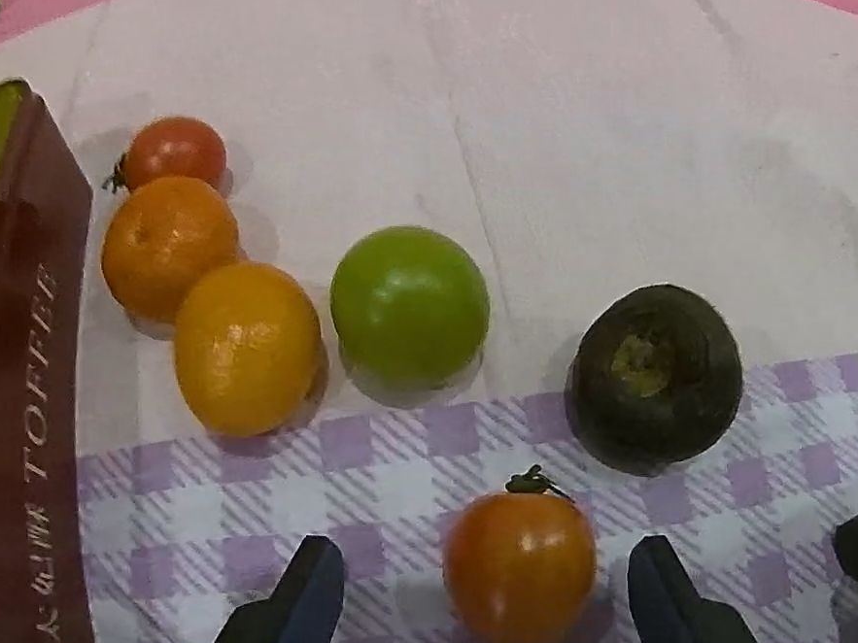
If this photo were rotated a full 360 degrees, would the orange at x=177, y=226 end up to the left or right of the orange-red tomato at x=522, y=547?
left

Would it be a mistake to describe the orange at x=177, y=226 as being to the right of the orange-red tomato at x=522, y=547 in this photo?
yes

